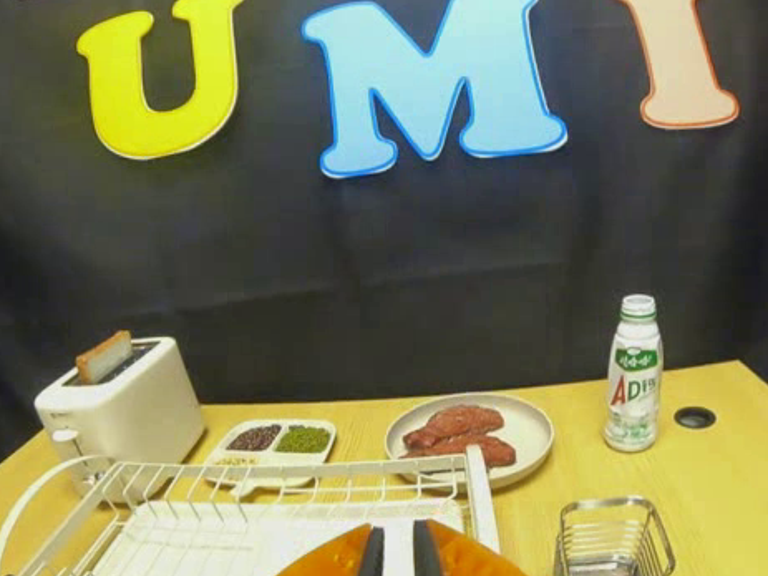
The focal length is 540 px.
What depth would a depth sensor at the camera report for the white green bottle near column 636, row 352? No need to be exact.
roughly 53 cm

